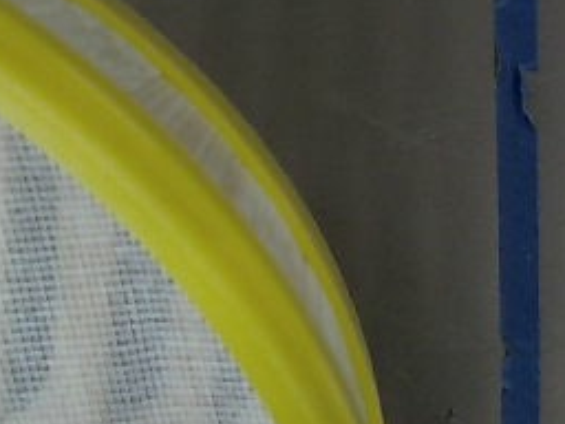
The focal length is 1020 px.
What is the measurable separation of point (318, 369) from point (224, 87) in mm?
135

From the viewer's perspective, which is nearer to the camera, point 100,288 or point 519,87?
point 100,288

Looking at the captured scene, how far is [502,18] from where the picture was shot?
0.798 ft

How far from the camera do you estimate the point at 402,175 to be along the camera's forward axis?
25.0cm

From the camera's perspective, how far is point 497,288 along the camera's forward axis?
10.02 inches

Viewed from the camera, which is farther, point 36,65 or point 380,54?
point 380,54

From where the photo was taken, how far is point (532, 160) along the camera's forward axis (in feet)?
0.817

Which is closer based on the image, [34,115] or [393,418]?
[34,115]

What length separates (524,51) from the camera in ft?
0.802

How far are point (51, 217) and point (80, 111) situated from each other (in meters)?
0.063

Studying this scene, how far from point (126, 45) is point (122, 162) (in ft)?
0.091

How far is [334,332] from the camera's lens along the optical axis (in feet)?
0.455

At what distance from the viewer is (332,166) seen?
0.250 m

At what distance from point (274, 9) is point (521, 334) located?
10.1 centimetres

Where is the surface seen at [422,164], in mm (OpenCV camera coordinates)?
(34, -12, 249)

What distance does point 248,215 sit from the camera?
4.97 inches

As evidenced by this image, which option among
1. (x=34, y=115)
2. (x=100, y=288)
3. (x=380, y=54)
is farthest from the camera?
(x=380, y=54)

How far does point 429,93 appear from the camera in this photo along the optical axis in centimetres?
24.7

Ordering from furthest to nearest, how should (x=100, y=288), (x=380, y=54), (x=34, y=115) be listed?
(x=380, y=54), (x=100, y=288), (x=34, y=115)

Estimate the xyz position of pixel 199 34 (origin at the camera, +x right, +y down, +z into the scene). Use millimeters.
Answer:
(-20, -42, 245)

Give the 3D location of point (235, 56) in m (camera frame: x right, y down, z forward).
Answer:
(-0.011, -0.037, 0.246)

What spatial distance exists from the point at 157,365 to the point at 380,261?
89 mm

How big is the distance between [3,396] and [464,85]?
5.07 inches
